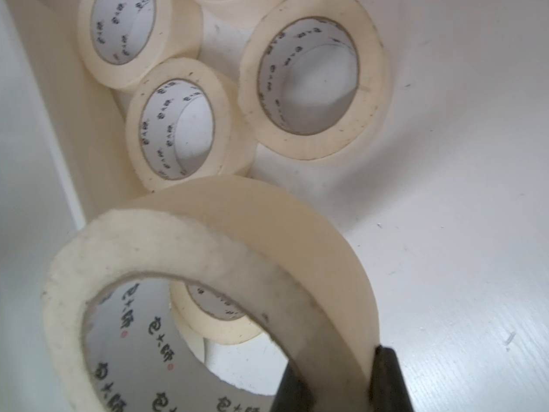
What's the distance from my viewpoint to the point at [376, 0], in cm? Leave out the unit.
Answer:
22.6
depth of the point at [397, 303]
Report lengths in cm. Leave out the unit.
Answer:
21.7
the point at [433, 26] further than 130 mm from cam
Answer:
Yes
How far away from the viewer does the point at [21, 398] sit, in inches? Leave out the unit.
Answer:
16.7
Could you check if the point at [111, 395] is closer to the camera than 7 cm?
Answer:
No
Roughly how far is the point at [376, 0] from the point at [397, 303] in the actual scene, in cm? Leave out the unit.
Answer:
22.8
